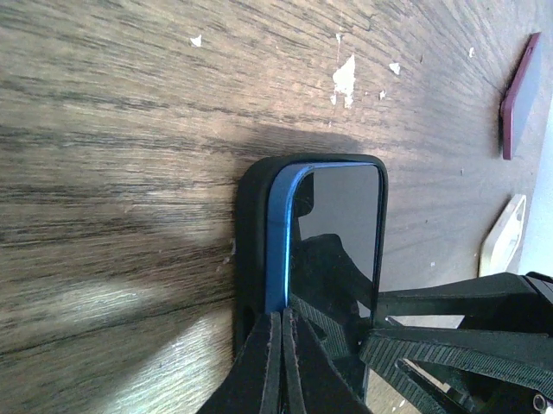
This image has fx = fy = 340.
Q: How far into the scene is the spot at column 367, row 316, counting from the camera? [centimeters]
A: 15.0 centimeters
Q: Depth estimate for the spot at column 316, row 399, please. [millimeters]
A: 52 millimeters
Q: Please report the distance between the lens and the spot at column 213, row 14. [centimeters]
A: 8.5 centimeters
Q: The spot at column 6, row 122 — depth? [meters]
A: 0.059 meters
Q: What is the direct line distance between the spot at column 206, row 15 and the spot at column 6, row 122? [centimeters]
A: 5.1 centimeters
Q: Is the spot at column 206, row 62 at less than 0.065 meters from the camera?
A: No
